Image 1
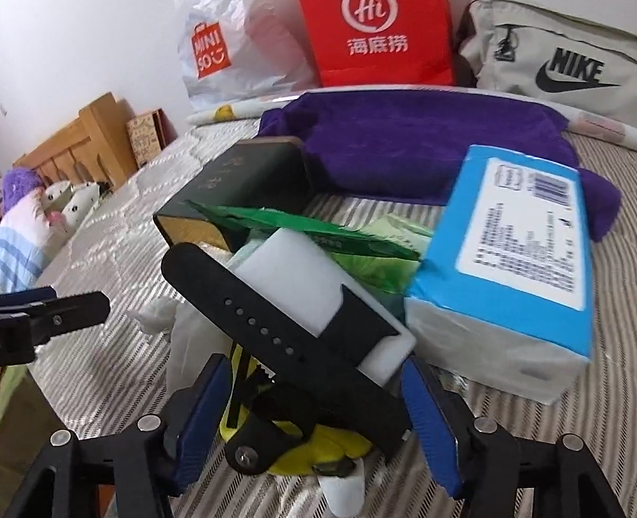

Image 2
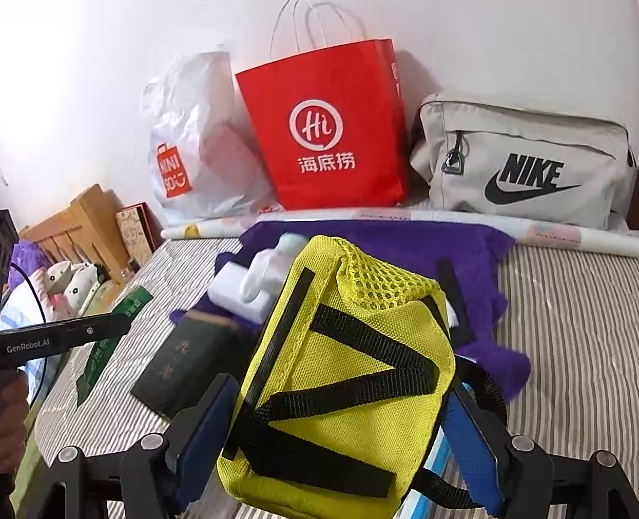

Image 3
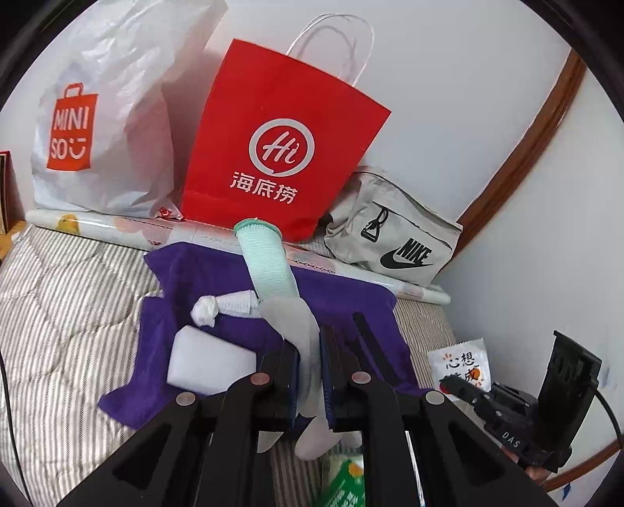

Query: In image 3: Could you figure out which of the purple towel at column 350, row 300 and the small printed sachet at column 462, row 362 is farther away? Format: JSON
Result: {"estimate": "purple towel"}
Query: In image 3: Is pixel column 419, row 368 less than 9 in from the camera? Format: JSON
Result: {"estimate": false}
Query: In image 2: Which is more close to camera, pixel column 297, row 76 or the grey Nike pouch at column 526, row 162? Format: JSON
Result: {"estimate": "grey Nike pouch at column 526, row 162"}
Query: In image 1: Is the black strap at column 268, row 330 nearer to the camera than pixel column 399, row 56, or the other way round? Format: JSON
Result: {"estimate": "black strap at column 268, row 330"}
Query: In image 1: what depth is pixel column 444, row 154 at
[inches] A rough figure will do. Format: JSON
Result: {"estimate_in": 12}
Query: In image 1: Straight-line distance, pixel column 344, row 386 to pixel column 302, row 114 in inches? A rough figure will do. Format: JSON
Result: {"estimate_in": 15}
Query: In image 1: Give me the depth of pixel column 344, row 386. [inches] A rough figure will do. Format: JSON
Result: {"estimate_in": 5}
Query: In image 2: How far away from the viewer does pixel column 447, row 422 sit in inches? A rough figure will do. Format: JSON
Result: {"estimate_in": 4}
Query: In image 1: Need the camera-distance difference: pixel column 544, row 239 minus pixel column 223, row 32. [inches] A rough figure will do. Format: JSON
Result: {"estimate_in": -11}
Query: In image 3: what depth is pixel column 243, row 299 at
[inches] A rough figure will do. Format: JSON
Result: {"estimate_in": 11}
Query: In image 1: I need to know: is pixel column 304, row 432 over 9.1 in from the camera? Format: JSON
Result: {"estimate": false}
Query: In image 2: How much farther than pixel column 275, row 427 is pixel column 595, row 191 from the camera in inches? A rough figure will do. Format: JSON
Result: {"estimate_in": 8}
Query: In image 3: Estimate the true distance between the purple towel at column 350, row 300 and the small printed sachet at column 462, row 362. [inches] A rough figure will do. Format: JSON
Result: {"estimate_in": 8}
